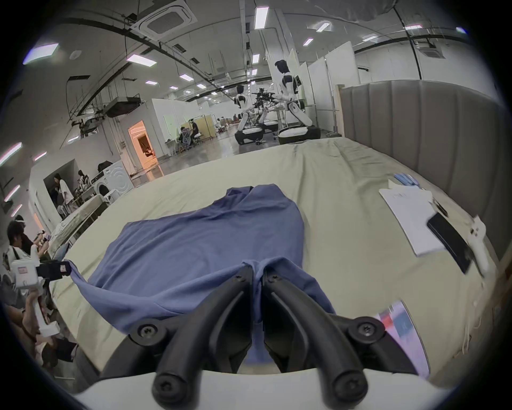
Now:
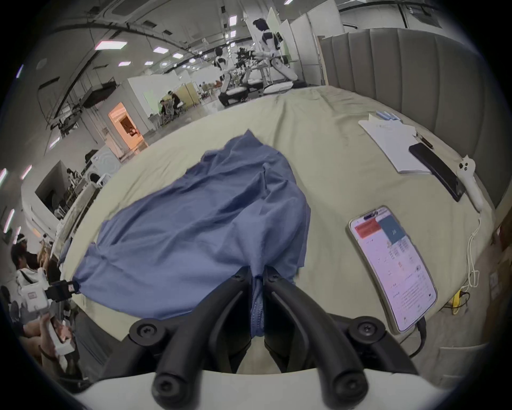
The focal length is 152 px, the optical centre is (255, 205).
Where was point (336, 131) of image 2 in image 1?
[358, 202]
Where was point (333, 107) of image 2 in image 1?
[352, 169]
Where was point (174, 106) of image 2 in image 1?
[192, 136]
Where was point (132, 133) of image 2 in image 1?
[148, 153]
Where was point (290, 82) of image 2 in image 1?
[305, 127]
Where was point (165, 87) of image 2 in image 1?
[186, 115]
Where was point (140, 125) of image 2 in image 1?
[156, 147]
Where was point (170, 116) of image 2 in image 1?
[186, 145]
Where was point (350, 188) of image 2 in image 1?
[369, 278]
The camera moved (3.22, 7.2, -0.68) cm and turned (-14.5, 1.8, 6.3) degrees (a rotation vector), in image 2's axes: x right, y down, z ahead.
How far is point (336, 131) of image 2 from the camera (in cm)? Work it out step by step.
In image 1: (358, 202)
Lens distortion: too large to triangulate
Depth by eye ≈ 31.5 cm
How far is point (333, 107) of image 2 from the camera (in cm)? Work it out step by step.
In image 1: (352, 169)
Lens distortion: too large to triangulate
Depth by eye ≈ 42.1 cm
